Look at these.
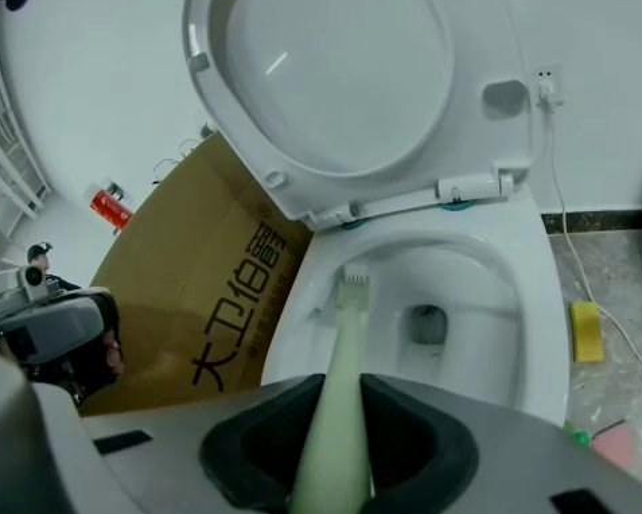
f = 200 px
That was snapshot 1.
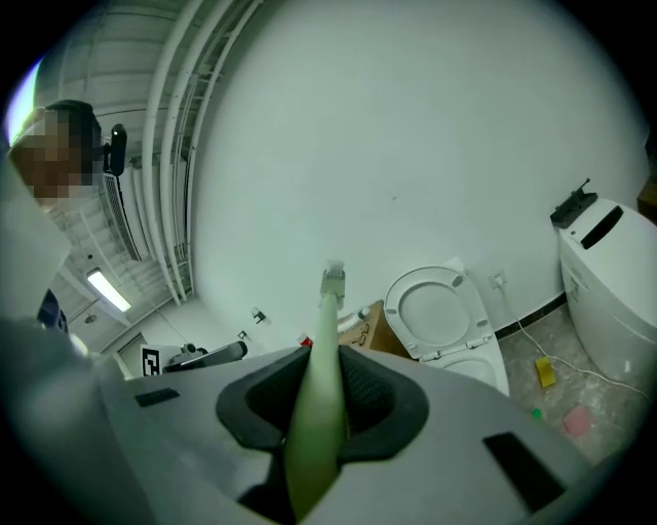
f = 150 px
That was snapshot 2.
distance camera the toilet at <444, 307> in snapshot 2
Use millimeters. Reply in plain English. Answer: Around 475 mm.
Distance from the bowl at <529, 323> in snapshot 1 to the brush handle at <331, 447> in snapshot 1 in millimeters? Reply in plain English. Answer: About 187 mm apart.
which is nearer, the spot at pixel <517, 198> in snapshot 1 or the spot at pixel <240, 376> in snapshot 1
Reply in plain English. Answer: Pretty sure it's the spot at pixel <517, 198> in snapshot 1.
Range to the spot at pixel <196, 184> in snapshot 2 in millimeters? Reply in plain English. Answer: I'd say 1188 mm.
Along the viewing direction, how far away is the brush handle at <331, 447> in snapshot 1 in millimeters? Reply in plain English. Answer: That's 66 mm.
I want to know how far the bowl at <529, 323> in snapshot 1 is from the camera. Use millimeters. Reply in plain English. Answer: About 117 mm from the camera.
